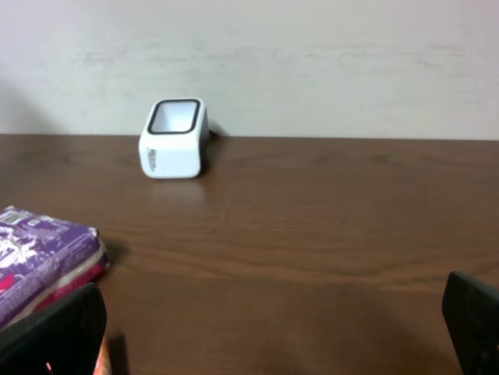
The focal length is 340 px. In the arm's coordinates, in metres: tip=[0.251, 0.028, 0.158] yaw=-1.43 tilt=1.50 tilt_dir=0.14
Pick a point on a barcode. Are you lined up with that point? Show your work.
Barcode: at (11, 218)
Spot straight below the gripper: below the picture
Gap right in the picture ≈ -0.258 m
Gap up in the picture ≈ 0.209 m
Picture right, in the arm's axes = (cos(yaw), sin(yaw)) = (cos(-1.43), sin(-1.43)) = (0.140, -0.990)
Picture up, in the arm's axes = (-sin(yaw), cos(yaw)) = (0.990, 0.140)
Move = gap right * picture right + gap up * picture up = -0.258 * (0.140, -0.990) + 0.209 * (0.990, 0.140) = (0.171, 0.285) m
Target = tip + move = (0.251, 0.028) + (0.171, 0.285) = (0.422, 0.313) m
Distance to move = sqrt(0.171^2 + 0.285^2) = 0.332 m
Lined up (within 0.02 m)? 0.332 >= 0.02, so no
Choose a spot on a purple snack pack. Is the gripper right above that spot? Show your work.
Purple snack pack: at (25, 255)
Spot straight below the gripper: below the picture
Gap right in the picture ≈ -0.207 m
Gap up in the picture ≈ 0.151 m
Picture right, in the arm's axes = (cos(yaw), sin(yaw)) = (cos(-1.43), sin(-1.43)) = (0.140, -0.990)
Picture up, in the arm's axes = (-sin(yaw), cos(yaw)) = (0.990, 0.140)
Move = gap right * picture right + gap up * picture up = -0.207 * (0.140, -0.990) + 0.151 * (0.990, 0.140) = (0.121, 0.226) m
Target = tip + move = (0.251, 0.028) + (0.121, 0.226) = (0.372, 0.254) m
Distance to move = sqrt(0.121^2 + 0.226^2) = 0.256 m
Lined up (within 0.02 m)? 0.256 >= 0.02, so no
